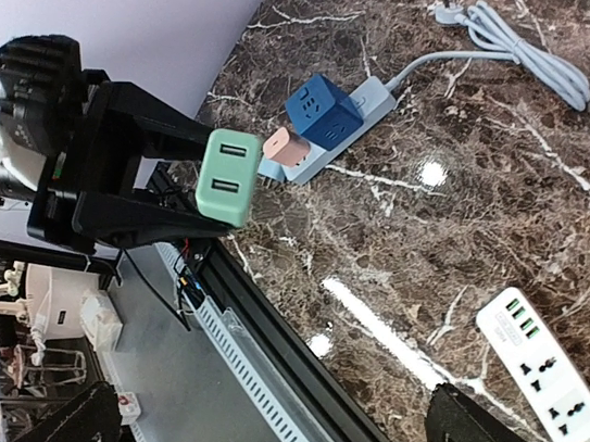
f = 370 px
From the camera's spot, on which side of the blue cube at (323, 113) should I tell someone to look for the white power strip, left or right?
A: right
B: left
A
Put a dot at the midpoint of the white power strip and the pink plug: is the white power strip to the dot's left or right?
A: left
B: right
B
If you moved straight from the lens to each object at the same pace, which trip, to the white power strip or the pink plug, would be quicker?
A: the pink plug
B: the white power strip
B
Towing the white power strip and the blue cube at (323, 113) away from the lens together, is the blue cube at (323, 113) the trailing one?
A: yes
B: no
B
